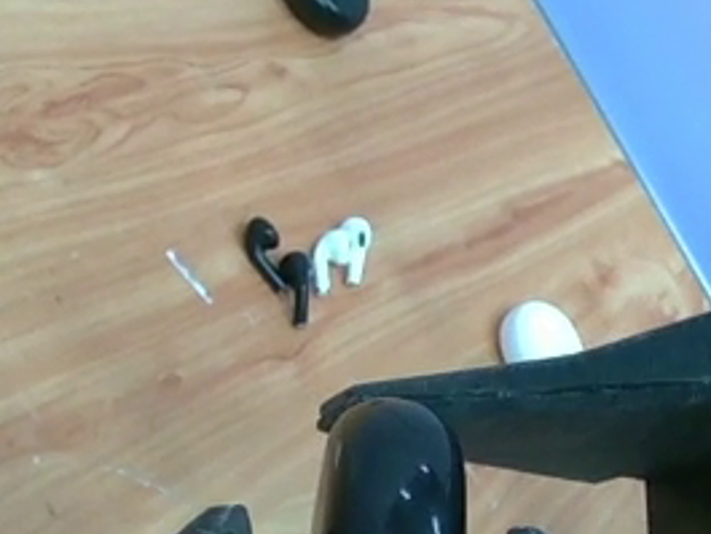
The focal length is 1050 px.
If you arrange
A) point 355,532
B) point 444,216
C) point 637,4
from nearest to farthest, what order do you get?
point 355,532 < point 444,216 < point 637,4

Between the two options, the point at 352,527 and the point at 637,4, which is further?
the point at 637,4

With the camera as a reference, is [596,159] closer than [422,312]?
No

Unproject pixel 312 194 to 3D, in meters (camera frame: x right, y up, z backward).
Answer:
(-0.019, 0.032, -0.483)

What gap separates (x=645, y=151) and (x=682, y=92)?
5.1cm

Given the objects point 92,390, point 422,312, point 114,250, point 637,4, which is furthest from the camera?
point 637,4

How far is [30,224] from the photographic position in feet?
1.243

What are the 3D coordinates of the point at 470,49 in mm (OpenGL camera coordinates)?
(67, 124, -630)

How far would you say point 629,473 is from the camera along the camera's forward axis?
202mm

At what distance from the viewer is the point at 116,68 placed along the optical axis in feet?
1.447

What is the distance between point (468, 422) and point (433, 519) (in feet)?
0.108

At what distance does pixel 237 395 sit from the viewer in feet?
1.320

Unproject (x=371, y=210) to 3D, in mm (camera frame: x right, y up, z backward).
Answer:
(8, 26, -505)

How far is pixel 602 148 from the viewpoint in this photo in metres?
0.685

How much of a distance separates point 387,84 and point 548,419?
40.8 centimetres

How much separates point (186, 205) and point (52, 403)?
112 millimetres

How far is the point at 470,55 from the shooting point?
24.74 inches

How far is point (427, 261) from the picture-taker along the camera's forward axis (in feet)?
1.692

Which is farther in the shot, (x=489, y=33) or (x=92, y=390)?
(x=489, y=33)

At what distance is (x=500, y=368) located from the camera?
16.8cm

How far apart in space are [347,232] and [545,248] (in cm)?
16.2

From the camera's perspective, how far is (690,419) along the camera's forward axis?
170mm

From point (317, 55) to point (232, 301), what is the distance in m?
0.164
